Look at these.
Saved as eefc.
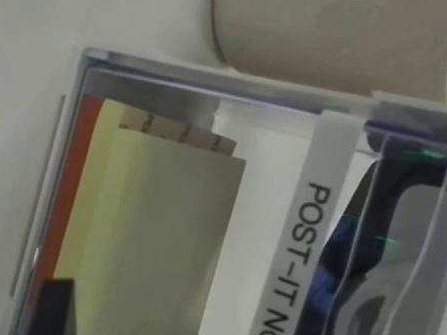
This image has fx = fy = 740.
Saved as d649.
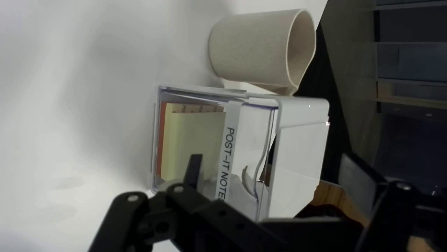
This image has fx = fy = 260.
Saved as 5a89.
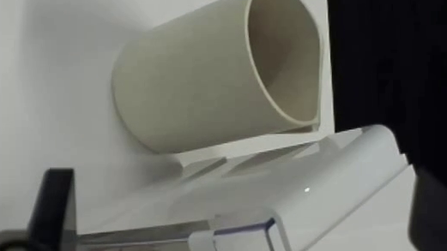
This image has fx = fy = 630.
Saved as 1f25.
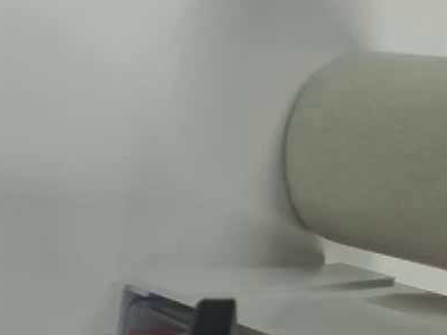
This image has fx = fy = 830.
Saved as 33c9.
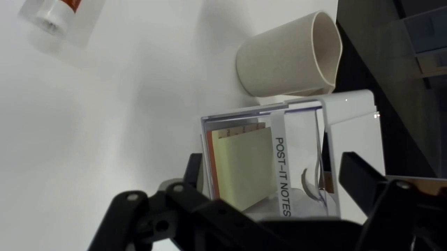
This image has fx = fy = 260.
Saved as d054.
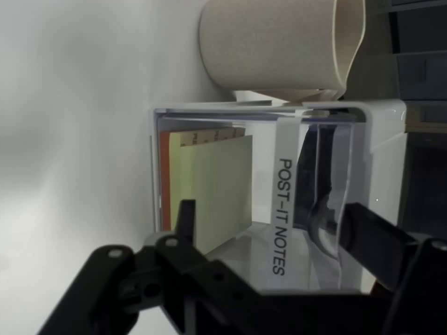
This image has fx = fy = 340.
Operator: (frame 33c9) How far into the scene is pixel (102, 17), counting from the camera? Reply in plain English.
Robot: Its depth is about 8.1 in.
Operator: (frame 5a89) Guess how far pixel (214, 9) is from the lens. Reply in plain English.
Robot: Depth: 13.1 in.
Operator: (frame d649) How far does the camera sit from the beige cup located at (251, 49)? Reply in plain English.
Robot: Close to 10.4 in.
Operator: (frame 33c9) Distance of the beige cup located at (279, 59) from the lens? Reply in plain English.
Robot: The camera is 10.7 in from the beige cup located at (279, 59).
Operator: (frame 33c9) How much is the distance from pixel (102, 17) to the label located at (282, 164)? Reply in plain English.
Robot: Straight line: 7.3 in.
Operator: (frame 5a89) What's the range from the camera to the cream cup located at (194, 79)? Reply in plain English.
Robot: That's 12.9 in.
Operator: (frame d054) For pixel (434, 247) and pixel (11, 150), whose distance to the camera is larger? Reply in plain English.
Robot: Pixel (11, 150) is further away.
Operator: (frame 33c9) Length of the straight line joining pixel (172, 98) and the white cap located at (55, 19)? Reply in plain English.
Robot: ~4.3 in
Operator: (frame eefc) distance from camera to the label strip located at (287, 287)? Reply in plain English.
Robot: The label strip located at (287, 287) sits about 7.9 in away.
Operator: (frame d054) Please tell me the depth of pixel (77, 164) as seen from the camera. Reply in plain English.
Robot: About 7.3 in from the camera.
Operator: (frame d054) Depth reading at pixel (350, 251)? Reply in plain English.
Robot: Pixel (350, 251) sits about 6.1 in away.
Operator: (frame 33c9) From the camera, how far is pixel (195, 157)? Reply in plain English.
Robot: That's 5.8 in.
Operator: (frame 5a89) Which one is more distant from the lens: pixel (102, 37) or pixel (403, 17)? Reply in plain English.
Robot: The farther one is pixel (403, 17).
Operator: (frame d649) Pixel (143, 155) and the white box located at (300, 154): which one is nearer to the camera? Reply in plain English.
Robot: The white box located at (300, 154) is closer to the camera.
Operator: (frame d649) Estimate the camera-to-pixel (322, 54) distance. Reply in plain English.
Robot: I'd say 105.8 in.
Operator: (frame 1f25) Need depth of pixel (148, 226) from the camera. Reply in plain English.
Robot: Its depth is about 10.9 in.
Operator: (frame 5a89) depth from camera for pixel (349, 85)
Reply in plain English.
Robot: Around 88.1 in.
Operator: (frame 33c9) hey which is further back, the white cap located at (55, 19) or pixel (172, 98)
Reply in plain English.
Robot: My answer is pixel (172, 98).
